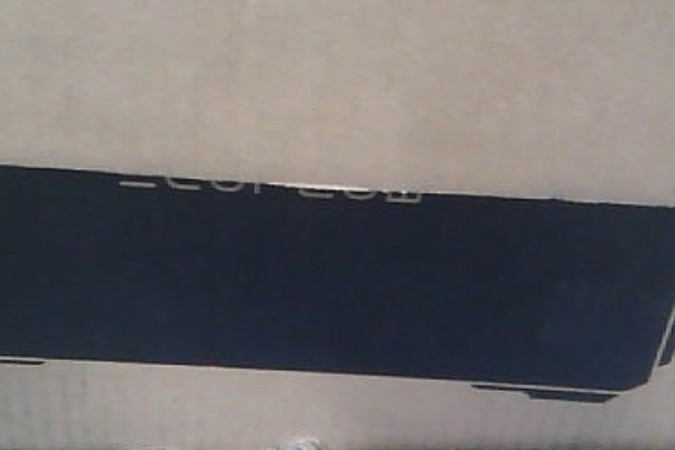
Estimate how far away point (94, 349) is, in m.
0.28
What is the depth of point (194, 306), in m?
0.27
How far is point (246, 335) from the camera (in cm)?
27.2
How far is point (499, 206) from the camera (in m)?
0.25
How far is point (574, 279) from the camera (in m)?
0.26
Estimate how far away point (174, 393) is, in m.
0.28
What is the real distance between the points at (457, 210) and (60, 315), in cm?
12.3
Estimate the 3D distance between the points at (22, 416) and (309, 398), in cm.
9.4
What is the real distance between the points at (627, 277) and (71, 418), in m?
0.18
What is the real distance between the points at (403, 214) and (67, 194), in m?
0.09
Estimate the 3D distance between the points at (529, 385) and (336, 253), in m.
0.08
